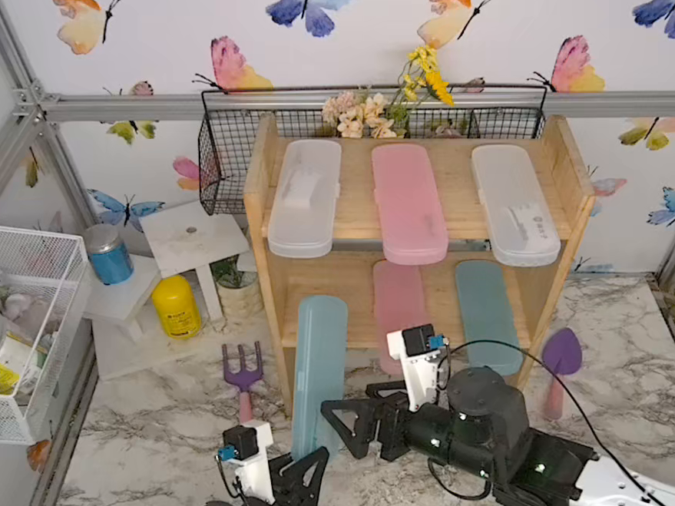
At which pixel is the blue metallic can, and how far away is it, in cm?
(109, 257), 97.4 cm
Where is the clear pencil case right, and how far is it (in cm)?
(520, 223), 67.1 cm
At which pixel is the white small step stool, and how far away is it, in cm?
(167, 301), 103.8 cm
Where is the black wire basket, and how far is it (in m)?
(226, 120), 0.954 m
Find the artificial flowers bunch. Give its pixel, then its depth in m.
(361, 113), 0.829 m
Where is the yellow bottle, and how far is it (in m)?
(180, 316), 1.060 m
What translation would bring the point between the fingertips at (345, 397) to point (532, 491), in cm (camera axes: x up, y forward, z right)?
-7.0, -16.4, 18.2
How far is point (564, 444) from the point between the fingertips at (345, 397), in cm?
26.2
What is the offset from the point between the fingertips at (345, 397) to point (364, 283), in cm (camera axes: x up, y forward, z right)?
15.8, 21.7, 2.4
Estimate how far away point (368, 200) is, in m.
0.71
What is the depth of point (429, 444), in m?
0.63
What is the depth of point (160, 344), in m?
1.12
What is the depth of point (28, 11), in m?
0.86
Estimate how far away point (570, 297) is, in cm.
120.7
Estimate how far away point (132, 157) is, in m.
1.05
